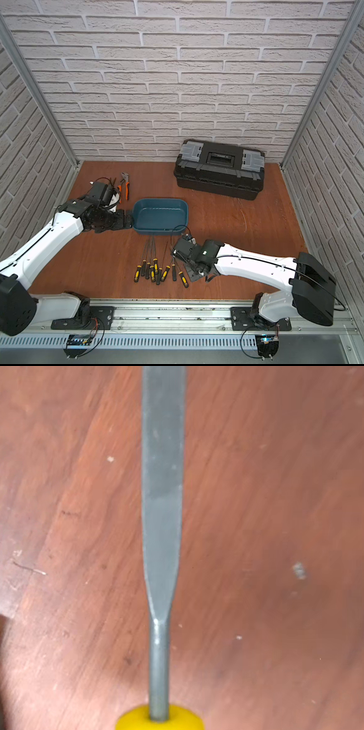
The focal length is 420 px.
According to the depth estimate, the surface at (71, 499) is 146 mm from the camera.
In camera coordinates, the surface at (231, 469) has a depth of 152 mm.
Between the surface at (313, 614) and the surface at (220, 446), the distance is 68 mm.
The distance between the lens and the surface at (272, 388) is 151 mm.
